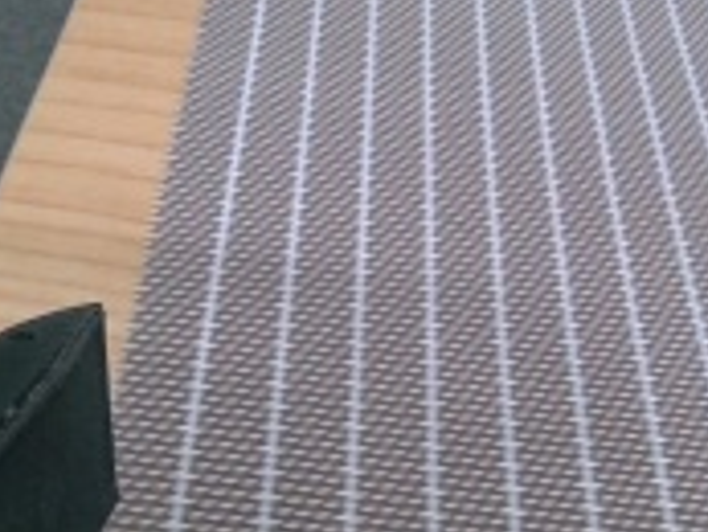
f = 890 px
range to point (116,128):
17.3 cm.
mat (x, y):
(542,231)
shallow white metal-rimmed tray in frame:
No.
